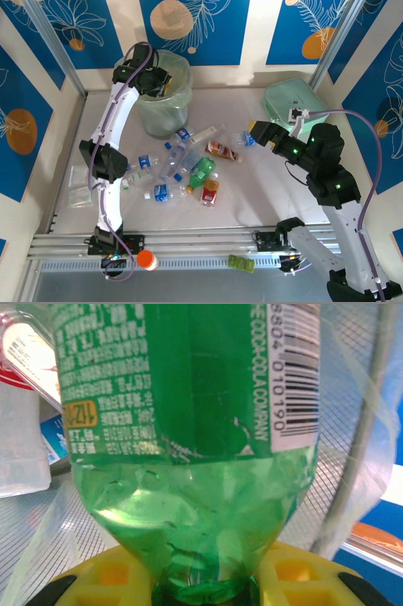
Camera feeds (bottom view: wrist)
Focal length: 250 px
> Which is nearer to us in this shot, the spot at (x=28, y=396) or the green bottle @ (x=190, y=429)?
That's the green bottle @ (x=190, y=429).
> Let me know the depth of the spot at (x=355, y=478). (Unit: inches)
That's 5.7in.
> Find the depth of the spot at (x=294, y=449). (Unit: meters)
The spot at (x=294, y=449) sits about 0.060m away.
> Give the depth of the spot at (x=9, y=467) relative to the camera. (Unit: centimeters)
Depth: 18.5cm.
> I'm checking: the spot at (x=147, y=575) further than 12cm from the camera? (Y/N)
N
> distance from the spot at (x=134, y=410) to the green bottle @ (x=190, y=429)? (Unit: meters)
Straight line: 0.012m.
